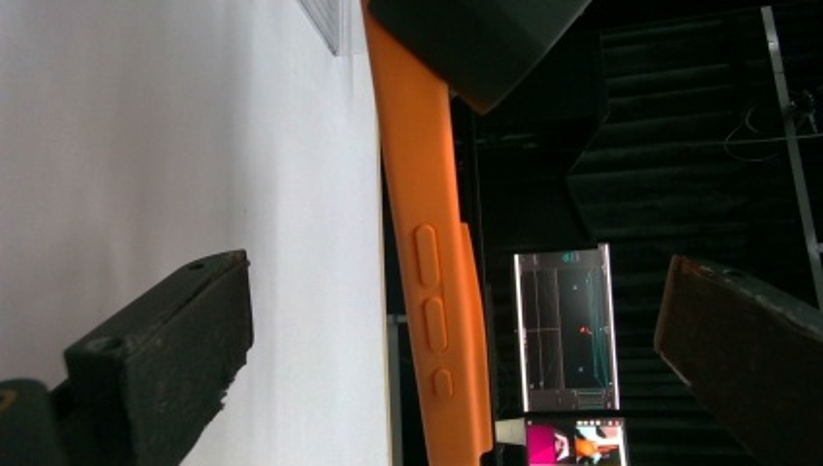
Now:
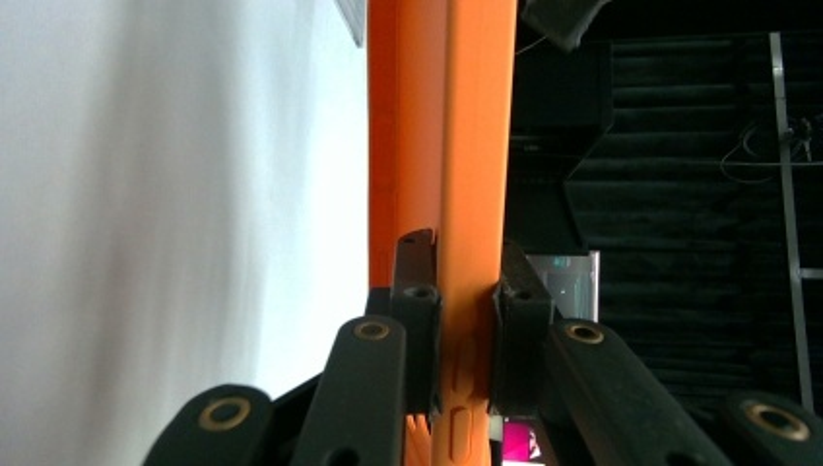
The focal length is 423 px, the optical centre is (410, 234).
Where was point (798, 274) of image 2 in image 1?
[816, 249]
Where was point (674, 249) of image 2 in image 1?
[685, 235]
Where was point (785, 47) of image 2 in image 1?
[777, 21]
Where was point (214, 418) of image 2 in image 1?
on the gripper
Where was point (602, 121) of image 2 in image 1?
[598, 111]
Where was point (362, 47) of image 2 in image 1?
[340, 57]
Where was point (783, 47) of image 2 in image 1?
[776, 21]
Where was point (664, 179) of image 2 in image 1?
[668, 165]
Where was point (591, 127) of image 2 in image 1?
[587, 118]
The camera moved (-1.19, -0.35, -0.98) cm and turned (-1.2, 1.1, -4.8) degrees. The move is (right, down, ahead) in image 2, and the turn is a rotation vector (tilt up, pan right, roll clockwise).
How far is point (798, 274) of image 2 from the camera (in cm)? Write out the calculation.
In image 1: (816, 249)
Lens distortion: small
Corrected for the turn = (816, 249) rotated by (1.2, -1.1, 4.8) degrees = (798, 273)
Disparity in y = 273 - 274 = -1 px, too small to triangulate
Depth ≈ 142.7 cm
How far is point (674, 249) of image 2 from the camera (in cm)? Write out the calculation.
In image 1: (685, 235)
Lens distortion: small
Corrected for the turn = (685, 235) rotated by (1.2, -1.1, 4.8) degrees = (673, 249)
Disparity in x = 673 - 674 = -1 px, too small to triangulate
Depth ≈ 153.4 cm
